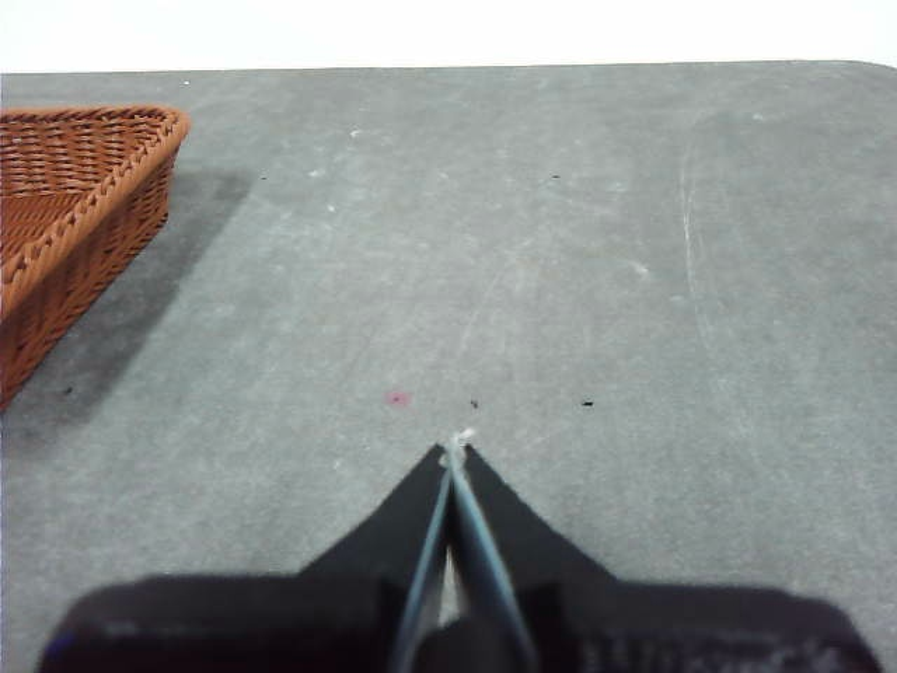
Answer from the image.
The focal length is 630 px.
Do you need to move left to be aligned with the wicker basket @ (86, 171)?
Yes.
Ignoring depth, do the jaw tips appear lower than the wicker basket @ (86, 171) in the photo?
Yes.
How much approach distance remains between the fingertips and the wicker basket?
337 mm.
